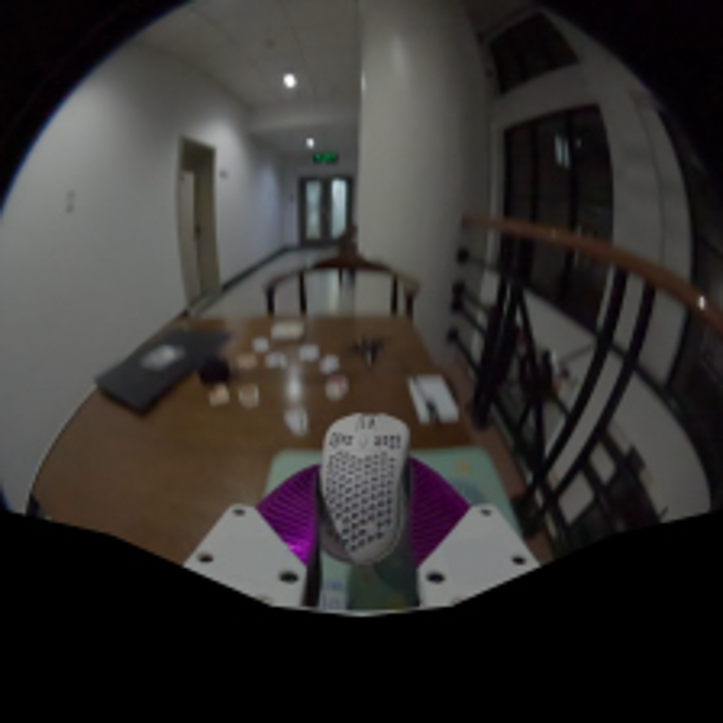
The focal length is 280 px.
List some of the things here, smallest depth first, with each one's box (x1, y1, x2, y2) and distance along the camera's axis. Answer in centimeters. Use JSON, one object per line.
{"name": "green mat", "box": [265, 445, 520, 610], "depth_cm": 18.6}
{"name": "small white card", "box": [284, 410, 307, 436], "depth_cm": 38.1}
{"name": "small white card", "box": [210, 384, 229, 407], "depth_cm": 42.3}
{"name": "small white card", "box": [239, 384, 258, 410], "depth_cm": 42.8}
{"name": "black laptop", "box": [97, 329, 229, 413], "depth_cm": 44.6}
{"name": "white notebook", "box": [410, 374, 458, 423], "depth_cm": 45.5}
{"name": "small white card", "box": [326, 374, 349, 400], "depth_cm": 46.2}
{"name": "small white card", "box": [320, 355, 339, 374], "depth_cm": 52.2}
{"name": "small white card", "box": [265, 352, 287, 368], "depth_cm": 52.8}
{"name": "small white card", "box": [300, 345, 320, 362], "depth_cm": 55.2}
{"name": "small white card", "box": [252, 336, 271, 355], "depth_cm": 58.6}
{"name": "wooden chair", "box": [265, 242, 420, 320], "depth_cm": 132.7}

